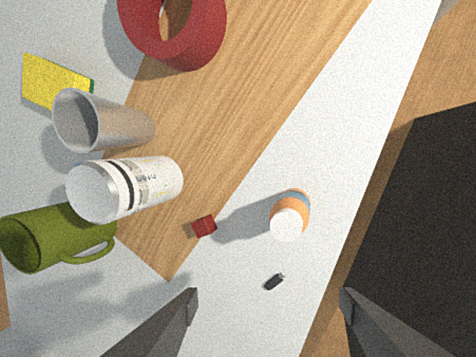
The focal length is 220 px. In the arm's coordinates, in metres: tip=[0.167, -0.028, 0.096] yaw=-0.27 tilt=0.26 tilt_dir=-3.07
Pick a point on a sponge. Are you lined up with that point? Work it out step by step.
Sponge: pixel (49, 80)
Spot straight below the gripper: (285, 241)
Gap right in the picture ≈ -0.347 m
Gap up in the picture ≈ 0.181 m
Picture right, in the arm's axes = (cos(yaw), sin(yaw)) = (cos(-0.27), sin(-0.27)) = (0.964, -0.267)
Picture up, in the arm's axes = (-sin(yaw), cos(yaw)) = (0.267, 0.964)
Move = gap right × picture right + gap up × picture up = -0.347 × (0.964, -0.267) + 0.181 × (0.267, 0.964) = (-0.286, 0.267) m
Target = tip + move = (0.167, -0.028) + (-0.286, 0.267) = (-0.119, 0.239) m
Length of the move = √((-0.286)² + 0.267²) = 0.391 m
Lined up (within 0.02 m)? 0.391 ≥ 0.02, so no
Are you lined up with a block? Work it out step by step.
Block: pixel (204, 226)
Spot straight below the gripper: (285, 241)
Gap right in the picture ≈ -0.122 m
Gap up in the picture ≈ -0.020 m, ignoring height (the point only appears above the landing spot because of the viewpoint)
Picture right, in the arm's axes = (cos(yaw), sin(yaw)) = (cos(-0.27), sin(-0.27)) = (0.964, -0.267)
Picture up, in the arm's axes = (-sin(yaw), cos(yaw)) = (0.267, 0.964)
Move = gap right × picture right + gap up × picture up = -0.122 × (0.964, -0.267) + (-0.020) × (0.267, 0.964) = (-0.123, 0.013) m
Target = tip + move = (0.167, -0.028) + (-0.123, 0.013) = (0.044, -0.015) m
Length of the move = √((-0.123)² + 0.013²) = 0.124 m
Lined up (within 0.02 m)? 0.124 ≥ 0.02, so no
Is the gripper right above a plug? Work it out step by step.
Plug: pixel (274, 281)
Spot straight below the gripper: (285, 241)
Gap right in the picture ≈ -0.024 m
Gap up in the picture ≈ -0.103 m
Picture right, in the arm's axes = (cos(yaw), sin(yaw)) = (cos(-0.27), sin(-0.27)) = (0.964, -0.267)
Picture up, in the arm's axes = (-sin(yaw), cos(yaw)) = (0.267, 0.964)
Move = gap right × picture right + gap up × picture up = -0.024 × (0.964, -0.267) + (-0.103) × (0.267, 0.964) = (-0.051, -0.093) m
Target = tip + move = (0.167, -0.028) + (-0.051, -0.093) = (0.116, -0.121) m
Length of the move = √((-0.051)² + (-0.093)²) = 0.106 m
Lined up (within 0.02 m)? 0.106 ≥ 0.02, so no
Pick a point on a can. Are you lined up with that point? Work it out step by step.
Can: pixel (121, 186)
Spot straight below the gripper: (285, 241)
Gap right in the picture ≈ -0.162 m
Gap up in the picture ≈ 0.051 m
Picture right, in the arm's axes = (cos(yaw), sin(yaw)) = (cos(-0.27), sin(-0.27)) = (0.964, -0.267)
Picture up, in the arm's axes = (-sin(yaw), cos(yaw)) = (0.267, 0.964)
Move = gap right × picture right + gap up × picture up = -0.162 × (0.964, -0.267) + 0.051 × (0.267, 0.964) = (-0.143, 0.092) m
Target = tip + move = (0.167, -0.028) + (-0.143, 0.092) = (0.024, 0.064) m
Length of the move = √((-0.143)² + 0.092²) = 0.170 m
Lined up (within 0.02 m)? 0.170 ≥ 0.02, so no
